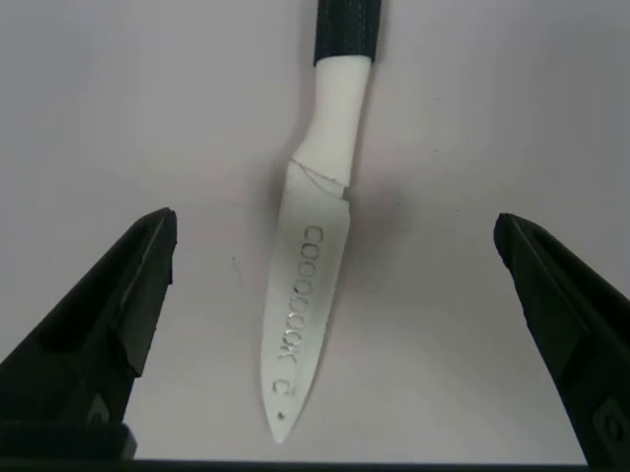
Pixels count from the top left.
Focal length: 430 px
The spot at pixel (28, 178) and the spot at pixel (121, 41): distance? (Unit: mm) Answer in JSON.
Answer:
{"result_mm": 80}
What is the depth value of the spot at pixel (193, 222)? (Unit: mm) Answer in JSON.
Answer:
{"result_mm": 195}
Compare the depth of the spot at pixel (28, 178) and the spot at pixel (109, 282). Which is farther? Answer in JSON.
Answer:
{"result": "spot at pixel (28, 178)"}
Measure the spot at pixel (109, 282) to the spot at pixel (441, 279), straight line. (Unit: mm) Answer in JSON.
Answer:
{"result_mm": 137}
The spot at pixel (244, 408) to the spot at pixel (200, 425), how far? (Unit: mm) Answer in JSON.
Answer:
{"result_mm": 22}
